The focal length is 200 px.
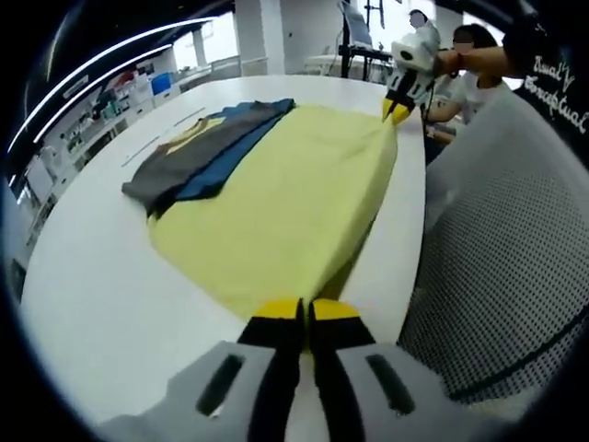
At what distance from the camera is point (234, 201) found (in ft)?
0.643

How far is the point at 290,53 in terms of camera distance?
3730mm

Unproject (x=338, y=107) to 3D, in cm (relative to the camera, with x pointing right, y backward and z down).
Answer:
(7.6, -36.5, -23.6)

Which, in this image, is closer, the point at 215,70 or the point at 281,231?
the point at 281,231

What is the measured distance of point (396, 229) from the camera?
0.535ft

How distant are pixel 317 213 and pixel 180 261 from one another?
0.138m

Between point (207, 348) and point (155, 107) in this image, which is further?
point (155, 107)

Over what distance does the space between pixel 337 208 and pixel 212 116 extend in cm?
38.9

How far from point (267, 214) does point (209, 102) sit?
568 mm

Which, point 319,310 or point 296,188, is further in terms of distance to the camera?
point 296,188

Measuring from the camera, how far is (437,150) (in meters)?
0.612

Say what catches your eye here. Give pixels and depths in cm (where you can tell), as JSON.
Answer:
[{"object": "pale yellow garment", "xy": [285, 193], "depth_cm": 19.8}, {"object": "grey mesh chair", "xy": [502, 249]}, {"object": "white table", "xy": [93, 277]}]

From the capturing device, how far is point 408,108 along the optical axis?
0.852 ft

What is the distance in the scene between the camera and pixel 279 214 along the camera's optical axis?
0.181 metres

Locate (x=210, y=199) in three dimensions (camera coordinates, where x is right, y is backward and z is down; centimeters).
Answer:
(-10.4, -20.0, -2.0)

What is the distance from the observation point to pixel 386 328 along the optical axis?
11.2 cm

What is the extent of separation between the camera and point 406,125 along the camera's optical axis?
1.016 ft

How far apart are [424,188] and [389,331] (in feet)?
0.545
